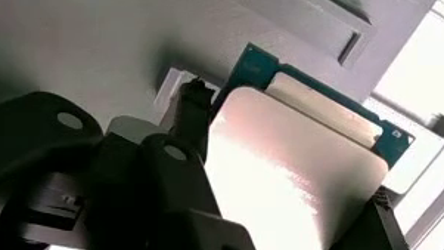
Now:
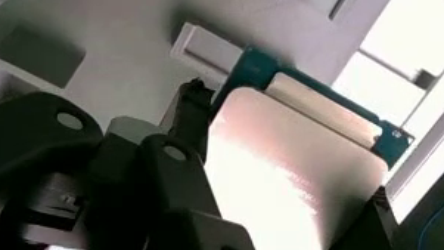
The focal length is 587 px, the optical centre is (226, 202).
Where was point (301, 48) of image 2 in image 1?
hidden
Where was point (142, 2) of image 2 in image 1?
[121, 42]
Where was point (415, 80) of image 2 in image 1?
[432, 126]
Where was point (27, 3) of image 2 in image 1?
out of view
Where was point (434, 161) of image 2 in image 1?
out of view
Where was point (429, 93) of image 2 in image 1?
out of view
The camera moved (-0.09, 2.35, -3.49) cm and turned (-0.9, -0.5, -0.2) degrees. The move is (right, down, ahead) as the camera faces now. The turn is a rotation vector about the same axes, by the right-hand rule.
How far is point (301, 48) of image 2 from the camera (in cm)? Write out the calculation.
In image 1: hidden, so can't triangulate
Estimated depth ≈ 26.4 cm
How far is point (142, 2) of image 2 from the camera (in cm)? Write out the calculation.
In image 1: (121, 42)
Lens distortion: small
With the camera's turn undone = (121, 42) rotated by (0.9, 0.5, 0.2) degrees = (126, 32)
Disparity in y = 32 - 2 = 30 px
Pixels from centre = 32 - 202 = -170 px
Depth = (focal length · move down - pixels from centre · move ahead) / disparity = (587 · 2.35 - (-170) · (-3.49)) / 30 = (1379.45 - 593.3) / 30 = 786.15 / 30 = 26.2 cm
